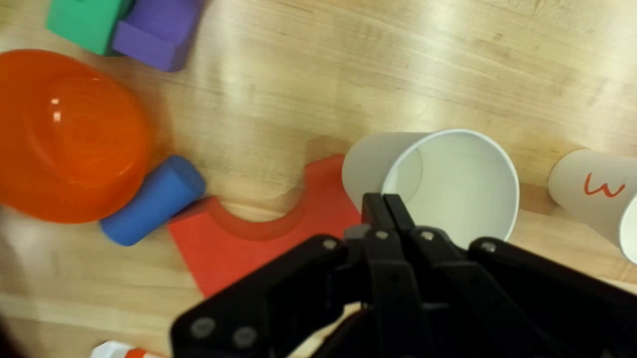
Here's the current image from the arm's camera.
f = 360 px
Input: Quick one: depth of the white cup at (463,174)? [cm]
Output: 22.3 centimetres
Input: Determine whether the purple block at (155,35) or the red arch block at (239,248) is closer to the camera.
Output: the purple block
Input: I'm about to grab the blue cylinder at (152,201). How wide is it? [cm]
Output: 3.1 centimetres
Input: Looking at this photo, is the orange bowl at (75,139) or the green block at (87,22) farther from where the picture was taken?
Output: the orange bowl
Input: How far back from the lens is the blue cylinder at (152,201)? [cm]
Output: 27.1 centimetres
